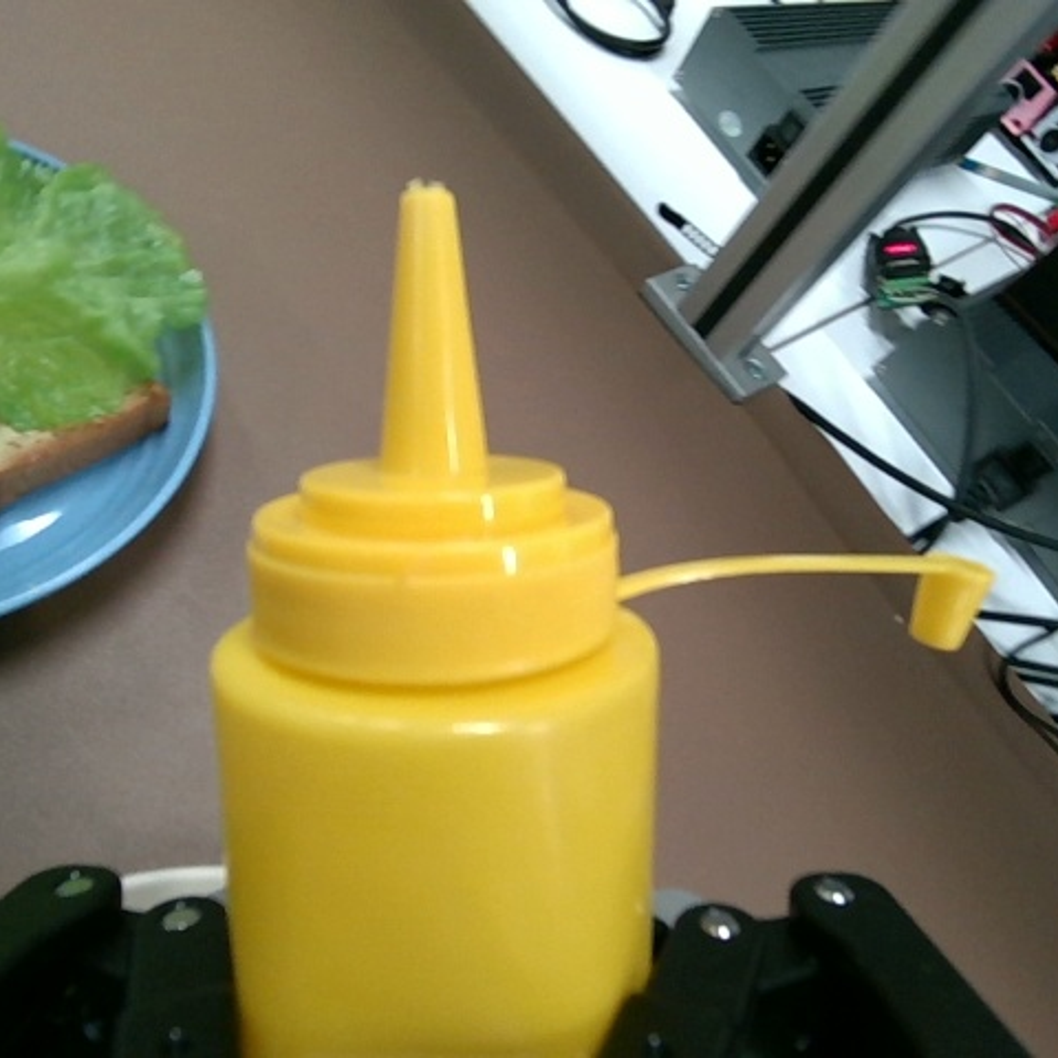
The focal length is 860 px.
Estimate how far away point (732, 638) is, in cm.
36.1
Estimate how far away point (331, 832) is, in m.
0.081
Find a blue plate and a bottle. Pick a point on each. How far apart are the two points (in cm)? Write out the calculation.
Blue plate: pixel (76, 523), depth ≈ 27.4 cm
Bottle: pixel (433, 684), depth ≈ 8.1 cm
Difference in the image plane ≈ 13.8 cm
Depth difference = 27.4 - 8.1 = 19.3 cm
Distance = √(difference in the image plane² + depth difference²) = √(13.8² + 19.3²) = 23.7 cm
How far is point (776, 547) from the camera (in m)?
0.396
